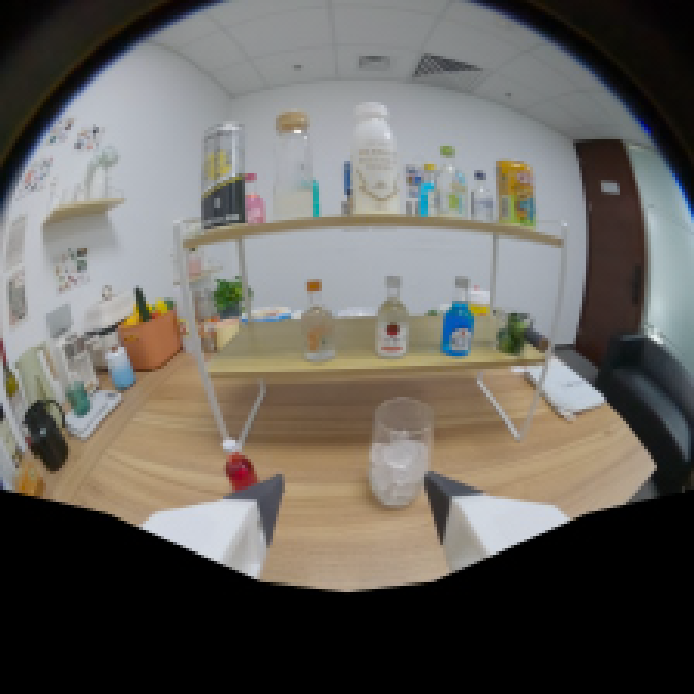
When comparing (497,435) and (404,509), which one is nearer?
(404,509)

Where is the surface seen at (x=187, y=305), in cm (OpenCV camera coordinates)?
(-18.7, -5.1, 27.5)

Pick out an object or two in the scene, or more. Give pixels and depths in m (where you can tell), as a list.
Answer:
- clear glass (398, 450)
- wooden tabletop (311, 466): 0.371 m

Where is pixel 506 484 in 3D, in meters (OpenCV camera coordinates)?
(0.225, 0.193, 0.298)

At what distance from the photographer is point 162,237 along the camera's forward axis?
1.079 meters

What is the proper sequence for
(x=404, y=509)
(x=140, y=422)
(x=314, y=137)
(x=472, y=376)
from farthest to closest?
(x=314, y=137)
(x=472, y=376)
(x=140, y=422)
(x=404, y=509)

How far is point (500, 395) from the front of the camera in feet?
1.650

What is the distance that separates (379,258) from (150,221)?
63.27 inches

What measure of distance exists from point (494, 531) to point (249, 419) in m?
0.467

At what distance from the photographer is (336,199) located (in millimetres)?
1812

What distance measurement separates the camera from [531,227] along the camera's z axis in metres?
0.249

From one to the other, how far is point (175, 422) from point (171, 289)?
1.096 metres

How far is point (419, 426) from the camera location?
0.290 metres

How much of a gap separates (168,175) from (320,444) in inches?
61.40

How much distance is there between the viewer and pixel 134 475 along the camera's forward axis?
0.308 m

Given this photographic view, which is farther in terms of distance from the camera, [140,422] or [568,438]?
[140,422]

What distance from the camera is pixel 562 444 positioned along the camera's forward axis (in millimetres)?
338

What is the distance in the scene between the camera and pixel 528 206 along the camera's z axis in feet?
0.773
